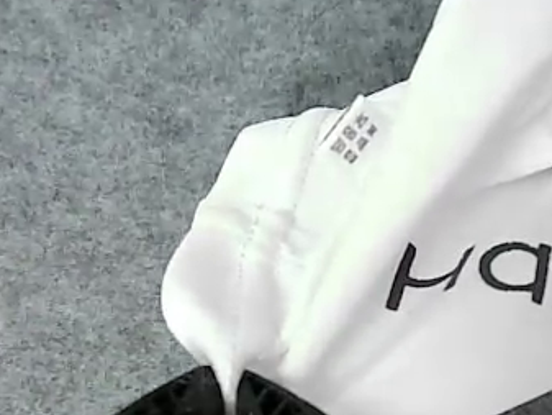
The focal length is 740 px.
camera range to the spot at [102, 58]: 0.212 m.
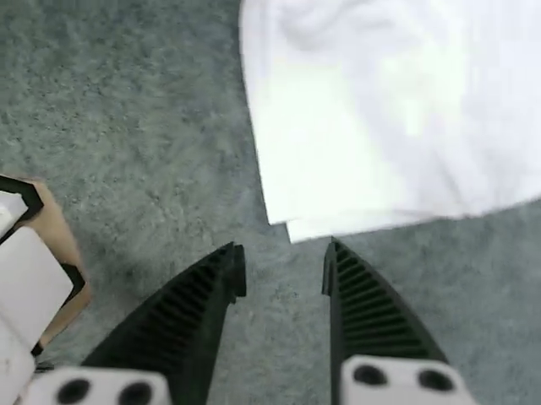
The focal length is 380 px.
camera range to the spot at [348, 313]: 0.096 m.
